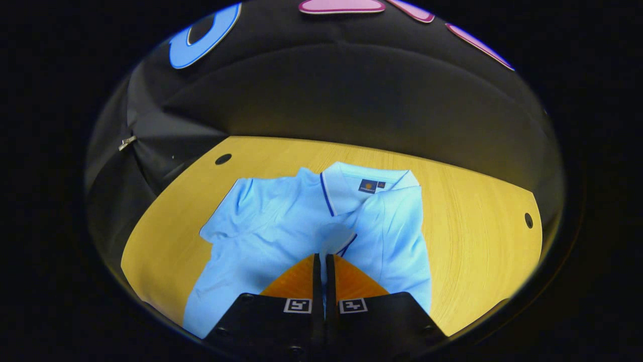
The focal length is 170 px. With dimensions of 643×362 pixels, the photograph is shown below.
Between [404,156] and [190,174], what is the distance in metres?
0.61

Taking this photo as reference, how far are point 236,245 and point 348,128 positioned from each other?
1.078 feet

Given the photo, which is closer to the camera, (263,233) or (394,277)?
(394,277)

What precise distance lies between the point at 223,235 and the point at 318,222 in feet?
0.50

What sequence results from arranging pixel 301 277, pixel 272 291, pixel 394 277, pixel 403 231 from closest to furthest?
pixel 272 291
pixel 301 277
pixel 394 277
pixel 403 231

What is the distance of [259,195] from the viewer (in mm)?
257

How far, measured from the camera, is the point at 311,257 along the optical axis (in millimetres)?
132

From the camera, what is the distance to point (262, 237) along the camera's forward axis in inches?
8.22

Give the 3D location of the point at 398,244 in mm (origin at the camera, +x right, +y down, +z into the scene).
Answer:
(100, 87, 179)

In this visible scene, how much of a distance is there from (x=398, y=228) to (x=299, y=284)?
0.530ft

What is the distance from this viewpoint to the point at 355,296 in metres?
0.07

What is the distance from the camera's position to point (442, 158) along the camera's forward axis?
0.29 meters

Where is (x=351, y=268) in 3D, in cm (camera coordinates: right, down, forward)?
(2.4, 7.4, 11.0)

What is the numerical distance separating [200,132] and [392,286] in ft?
2.21

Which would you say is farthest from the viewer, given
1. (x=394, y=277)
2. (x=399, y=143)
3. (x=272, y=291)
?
(x=399, y=143)

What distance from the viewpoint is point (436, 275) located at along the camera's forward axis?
14.1cm

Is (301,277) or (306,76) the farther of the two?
(306,76)

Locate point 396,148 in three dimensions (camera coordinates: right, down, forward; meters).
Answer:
(0.173, -0.096, 0.332)

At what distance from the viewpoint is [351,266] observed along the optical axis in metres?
0.11

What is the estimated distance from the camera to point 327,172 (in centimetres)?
29.7

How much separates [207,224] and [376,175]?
32.2 cm

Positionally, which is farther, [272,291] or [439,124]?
[439,124]

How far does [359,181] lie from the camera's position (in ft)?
0.91
